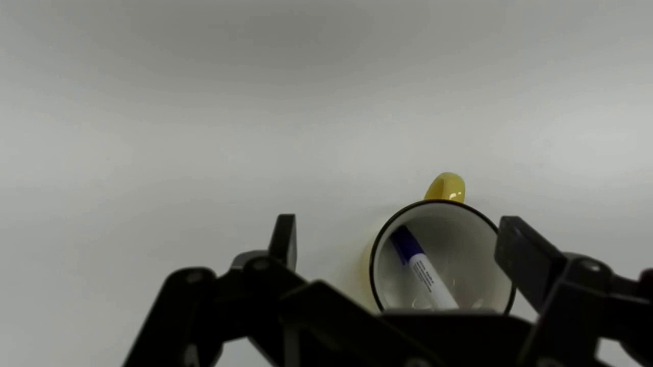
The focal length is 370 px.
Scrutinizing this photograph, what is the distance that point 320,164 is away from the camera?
0.35 m

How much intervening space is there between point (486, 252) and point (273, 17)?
29.8cm

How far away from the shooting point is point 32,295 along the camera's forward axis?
1.007 ft

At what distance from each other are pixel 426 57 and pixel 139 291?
13.47 inches

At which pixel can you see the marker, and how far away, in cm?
(427, 274), 26.2 cm

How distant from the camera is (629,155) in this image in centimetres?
36.4

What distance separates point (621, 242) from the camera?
344mm

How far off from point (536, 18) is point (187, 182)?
391mm

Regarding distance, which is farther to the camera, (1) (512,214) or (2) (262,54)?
(2) (262,54)

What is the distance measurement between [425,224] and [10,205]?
0.35 m

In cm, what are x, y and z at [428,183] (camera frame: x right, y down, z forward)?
(9.3, -0.2, 34.7)

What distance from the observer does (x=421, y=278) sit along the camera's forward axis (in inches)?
10.40

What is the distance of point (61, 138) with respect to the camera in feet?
1.11

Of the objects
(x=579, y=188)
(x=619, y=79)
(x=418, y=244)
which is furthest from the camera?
(x=619, y=79)

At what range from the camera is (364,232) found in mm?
334

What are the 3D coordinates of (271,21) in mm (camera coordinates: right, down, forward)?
(-57, -165, 377)

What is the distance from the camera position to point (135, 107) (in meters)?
0.35

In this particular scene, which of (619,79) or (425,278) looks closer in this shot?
(425,278)
